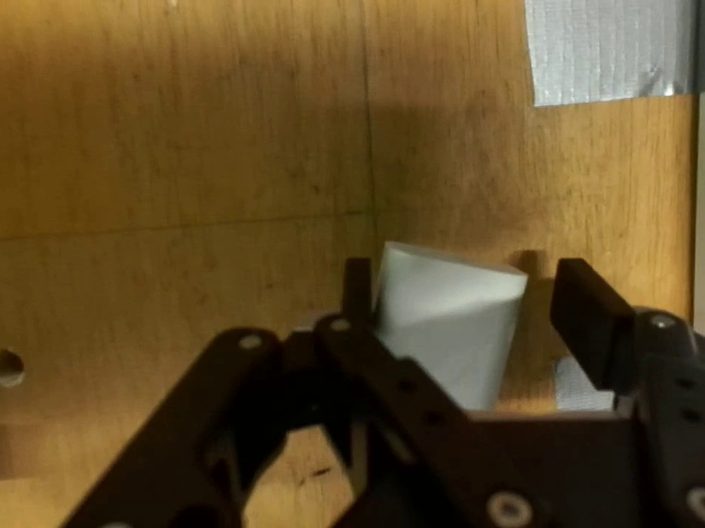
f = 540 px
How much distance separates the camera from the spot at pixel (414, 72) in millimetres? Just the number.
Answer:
163
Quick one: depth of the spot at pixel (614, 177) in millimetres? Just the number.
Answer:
171
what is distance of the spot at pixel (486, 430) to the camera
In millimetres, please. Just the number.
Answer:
85
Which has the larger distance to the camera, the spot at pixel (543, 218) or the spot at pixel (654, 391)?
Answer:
spot at pixel (543, 218)
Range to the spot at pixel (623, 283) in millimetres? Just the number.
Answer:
178
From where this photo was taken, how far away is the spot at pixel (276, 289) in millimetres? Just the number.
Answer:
172
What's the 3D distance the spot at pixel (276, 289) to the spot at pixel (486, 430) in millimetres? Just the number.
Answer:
100
